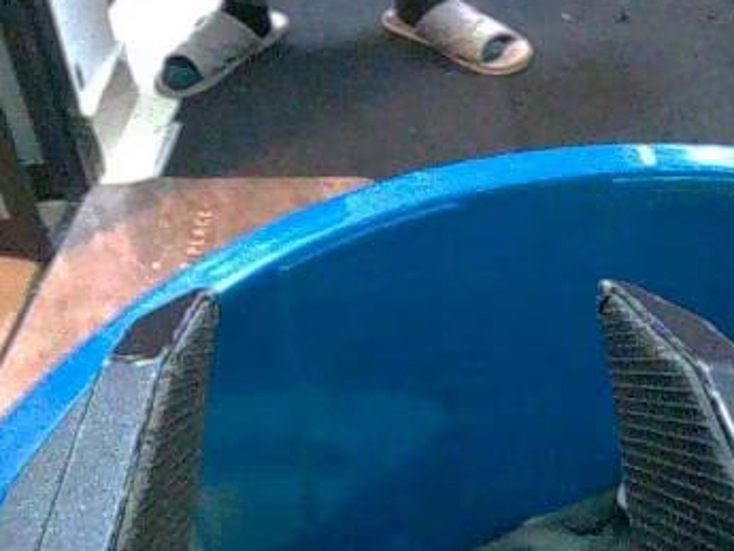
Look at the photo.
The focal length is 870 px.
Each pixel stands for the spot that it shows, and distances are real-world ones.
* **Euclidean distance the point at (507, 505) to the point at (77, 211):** 88.7 centimeters.
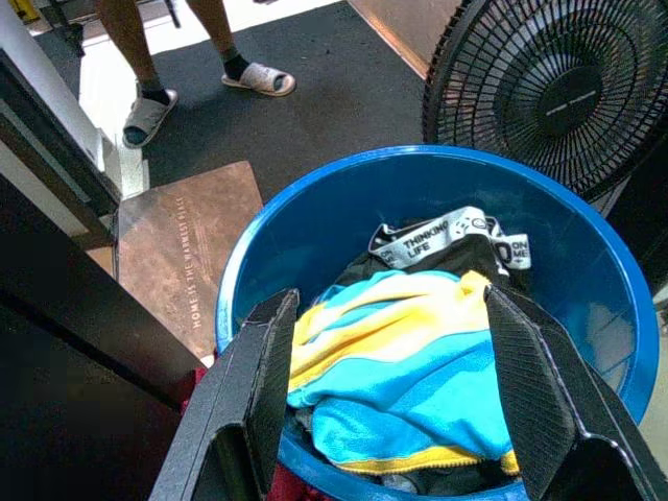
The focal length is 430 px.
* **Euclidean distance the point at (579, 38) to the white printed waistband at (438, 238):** 26.8 centimeters.
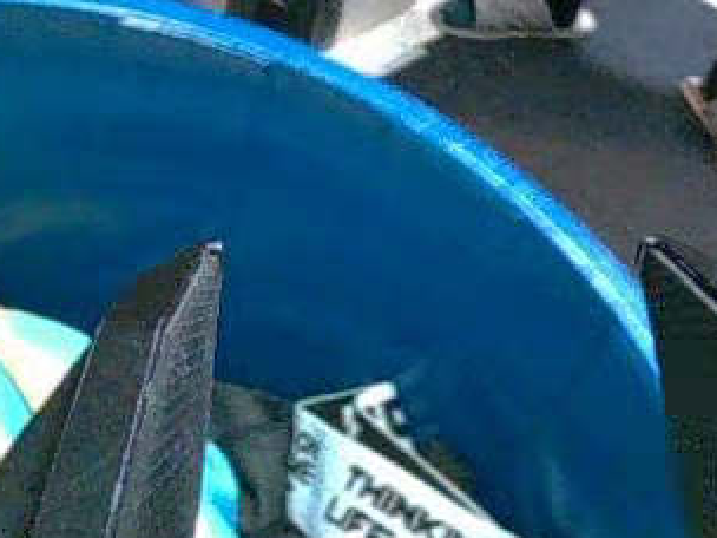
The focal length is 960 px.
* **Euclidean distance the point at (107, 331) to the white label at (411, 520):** 20.2 centimeters.
